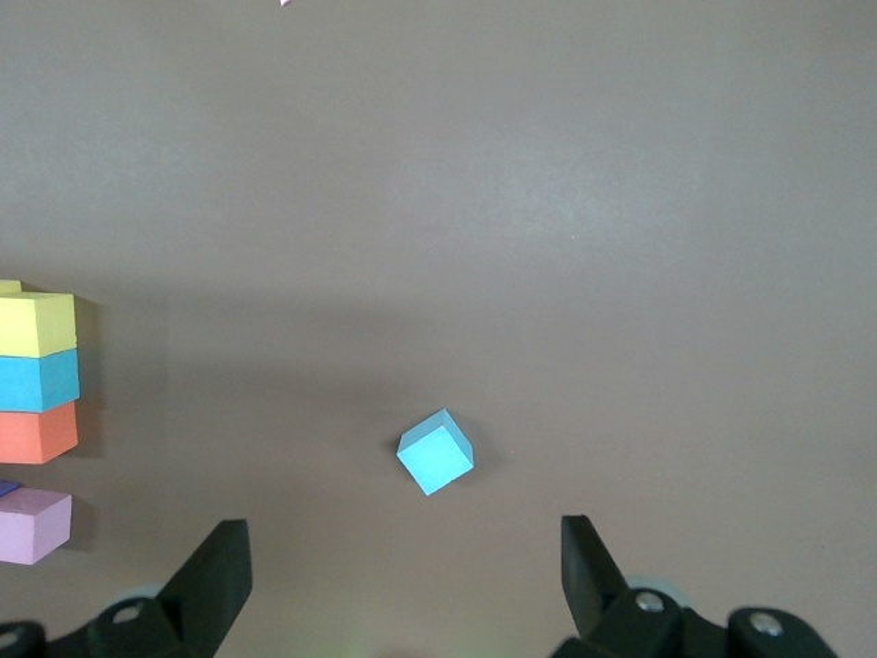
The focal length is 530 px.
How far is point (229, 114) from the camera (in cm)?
57.3
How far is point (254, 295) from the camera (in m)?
0.606
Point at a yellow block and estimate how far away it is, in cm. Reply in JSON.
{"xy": [37, 321], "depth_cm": 55.8}
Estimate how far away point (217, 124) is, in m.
0.575
